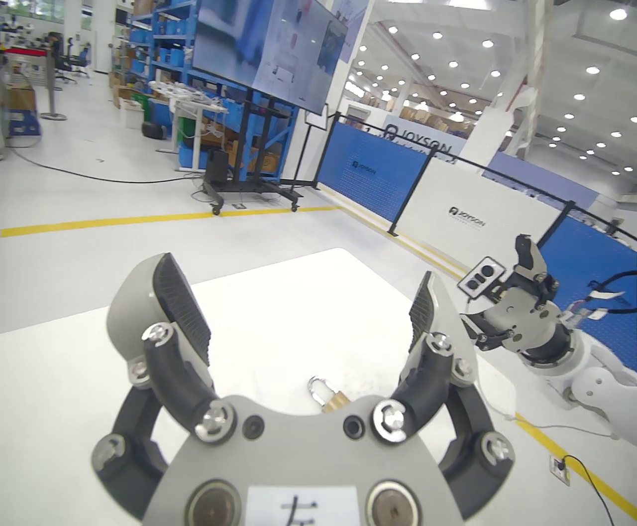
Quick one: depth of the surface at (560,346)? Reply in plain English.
The surface at (560,346) is at a depth of 0.9 feet.

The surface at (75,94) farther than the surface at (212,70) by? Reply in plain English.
The depth offset of the surface at (75,94) relative to the surface at (212,70) is 9.1 feet.

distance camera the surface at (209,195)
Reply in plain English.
The depth at the surface at (209,195) is 7.4 feet.

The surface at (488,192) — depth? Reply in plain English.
Measured from the camera, the surface at (488,192) is 8.1 feet away.

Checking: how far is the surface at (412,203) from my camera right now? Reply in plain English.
Seen from the camera, the surface at (412,203) lies at a depth of 9.9 feet.

